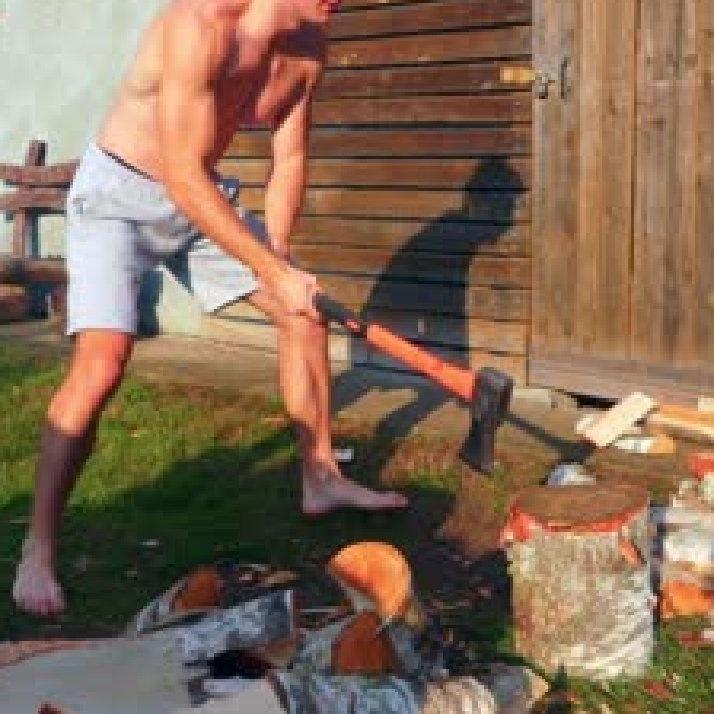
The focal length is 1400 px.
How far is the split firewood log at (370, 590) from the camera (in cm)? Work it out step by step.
Opposite edges: (353, 543), (415, 628)
Physical span ≈ 23.4 cm
Span in the image = √((415 - 353)² + (628 - 543)²) = 105 px
Depth = focal length × physical span / span in the image = 1400 × 23.4 / 105 = 312.0 cm
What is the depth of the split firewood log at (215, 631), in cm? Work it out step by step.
Opposite edges: (152, 634), (292, 591)
Physical span ≈ 31.0 cm
Span in the image = √((292 - 152)² + (634 - 591)²) = 146 px
Depth = focal length × physical span / span in the image = 1400 × 31.0 / 146 = 297.3 cm
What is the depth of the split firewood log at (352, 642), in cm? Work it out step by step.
Opposite edges: (290, 661), (400, 661)
Physical span ≈ 22.7 cm
Span in the image = 400 - 290 = 110 px
Depth = focal length × physical span / span in the image = 1400 × 22.7 / 110 = 288.9 cm
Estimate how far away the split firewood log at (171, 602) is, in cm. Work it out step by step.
Opposite edges: (126, 634), (220, 572)
Physical span ≈ 26.2 cm
Span in the image = √((220 - 126)² + (634 - 572)²) = 113 px
Depth = focal length × physical span / span in the image = 1400 × 26.2 / 113 = 324.6 cm
